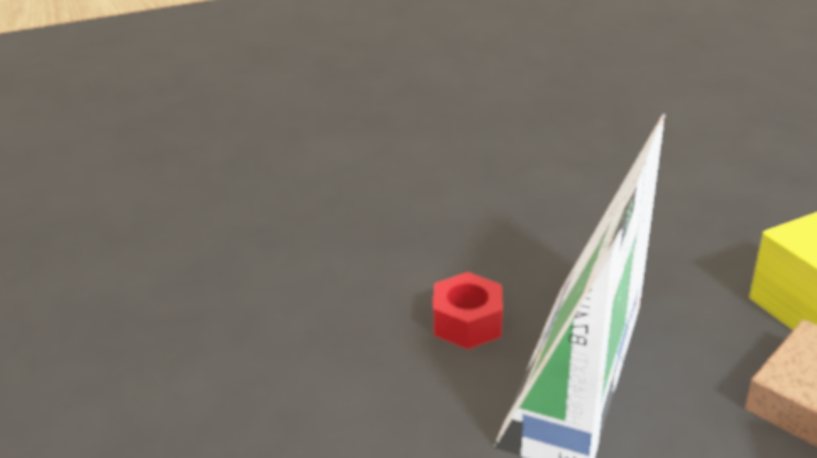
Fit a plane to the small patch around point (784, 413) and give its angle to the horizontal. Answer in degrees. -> 90
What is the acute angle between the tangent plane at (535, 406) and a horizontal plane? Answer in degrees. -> 90
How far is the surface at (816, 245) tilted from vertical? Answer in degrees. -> 90
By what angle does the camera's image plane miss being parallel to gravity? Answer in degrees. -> 34
